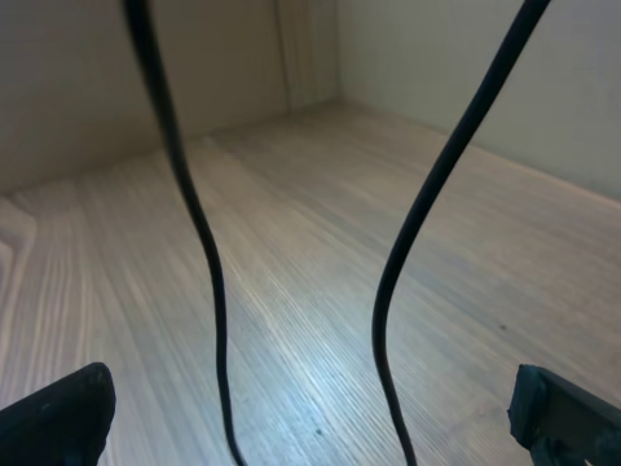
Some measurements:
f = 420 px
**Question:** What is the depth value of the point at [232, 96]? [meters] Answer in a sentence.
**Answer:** In camera coordinates, the point at [232, 96] has a depth of 0.729 m.

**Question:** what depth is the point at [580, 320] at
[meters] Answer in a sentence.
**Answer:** Seen from the camera, the point at [580, 320] lies at a depth of 0.314 m.

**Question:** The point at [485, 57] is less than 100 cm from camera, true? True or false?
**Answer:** True.

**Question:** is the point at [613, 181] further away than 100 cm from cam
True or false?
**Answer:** False.

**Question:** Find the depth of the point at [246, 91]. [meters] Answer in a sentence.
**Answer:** The point at [246, 91] is at a depth of 0.738 m.

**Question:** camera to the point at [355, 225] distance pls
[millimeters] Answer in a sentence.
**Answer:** Along the camera's viewing axis, the point at [355, 225] is 456 mm out.

